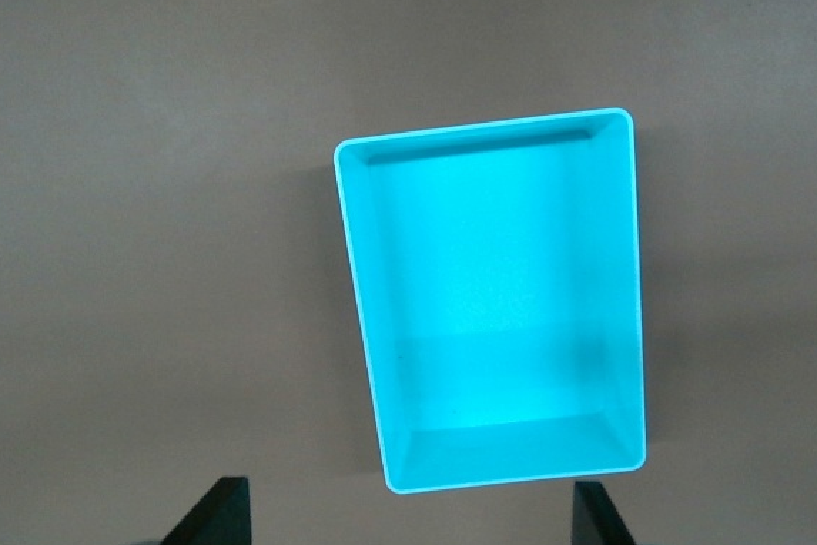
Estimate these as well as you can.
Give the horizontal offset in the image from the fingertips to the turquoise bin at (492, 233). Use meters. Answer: Around 0.054 meters right.
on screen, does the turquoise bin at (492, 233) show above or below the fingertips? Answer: The turquoise bin at (492, 233) appears above the fingertips in the picture.
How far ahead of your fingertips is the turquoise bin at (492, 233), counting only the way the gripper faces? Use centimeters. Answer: The turquoise bin at (492, 233): 39.3 centimeters.
